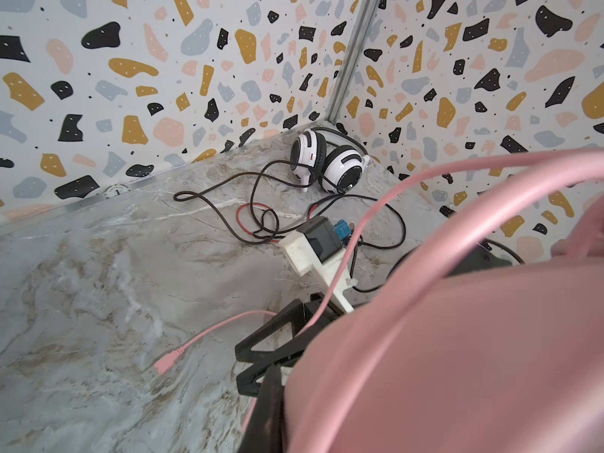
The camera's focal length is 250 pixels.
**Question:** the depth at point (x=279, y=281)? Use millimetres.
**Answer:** 418 millimetres

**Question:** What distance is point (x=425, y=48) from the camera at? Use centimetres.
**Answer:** 60.9 centimetres

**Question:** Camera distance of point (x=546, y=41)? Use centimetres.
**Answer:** 49.2 centimetres

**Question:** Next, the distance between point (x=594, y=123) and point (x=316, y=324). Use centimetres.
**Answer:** 63.6 centimetres

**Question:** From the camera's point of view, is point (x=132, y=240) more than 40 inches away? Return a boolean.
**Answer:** false

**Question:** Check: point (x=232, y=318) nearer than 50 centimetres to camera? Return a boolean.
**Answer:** true

